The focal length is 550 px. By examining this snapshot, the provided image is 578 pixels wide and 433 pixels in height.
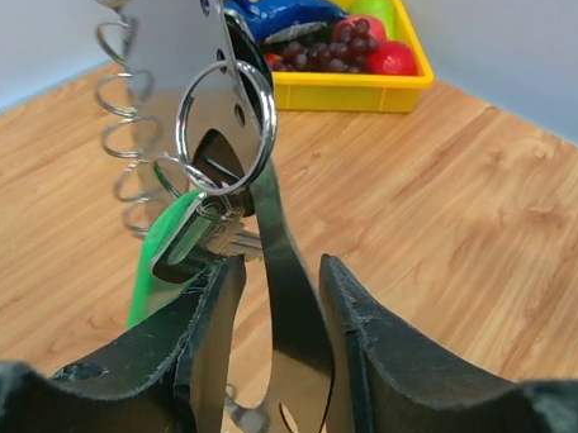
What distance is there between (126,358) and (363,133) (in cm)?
65.6

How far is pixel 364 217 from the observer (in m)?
0.612

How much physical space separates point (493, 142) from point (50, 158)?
0.555 metres

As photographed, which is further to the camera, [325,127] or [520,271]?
[325,127]

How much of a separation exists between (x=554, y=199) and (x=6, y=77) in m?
0.701

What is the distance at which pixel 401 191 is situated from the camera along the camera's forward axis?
642 mm

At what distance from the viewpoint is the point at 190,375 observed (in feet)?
0.249

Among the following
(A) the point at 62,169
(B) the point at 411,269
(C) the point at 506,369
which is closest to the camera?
(C) the point at 506,369

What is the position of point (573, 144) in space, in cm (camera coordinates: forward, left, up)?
(72.8, -37.7, 9.5)

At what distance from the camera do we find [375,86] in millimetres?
689

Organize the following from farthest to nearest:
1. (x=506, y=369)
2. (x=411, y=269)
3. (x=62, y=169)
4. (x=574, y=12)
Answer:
(x=574, y=12) > (x=62, y=169) > (x=411, y=269) > (x=506, y=369)

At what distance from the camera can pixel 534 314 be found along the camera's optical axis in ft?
1.774

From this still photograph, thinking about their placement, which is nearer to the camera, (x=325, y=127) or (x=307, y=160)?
(x=307, y=160)

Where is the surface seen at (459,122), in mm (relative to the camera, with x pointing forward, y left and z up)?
(744, -231, 128)

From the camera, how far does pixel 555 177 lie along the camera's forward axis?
679 mm

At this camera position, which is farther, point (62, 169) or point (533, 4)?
point (533, 4)

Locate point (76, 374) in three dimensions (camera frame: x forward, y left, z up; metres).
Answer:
(0.072, 0.028, -0.021)

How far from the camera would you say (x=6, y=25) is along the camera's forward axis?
65.9cm

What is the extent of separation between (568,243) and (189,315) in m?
0.604

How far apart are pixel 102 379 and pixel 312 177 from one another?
582 millimetres

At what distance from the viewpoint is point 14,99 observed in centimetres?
70.9

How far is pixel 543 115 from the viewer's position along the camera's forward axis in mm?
806

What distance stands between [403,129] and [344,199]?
0.162 m
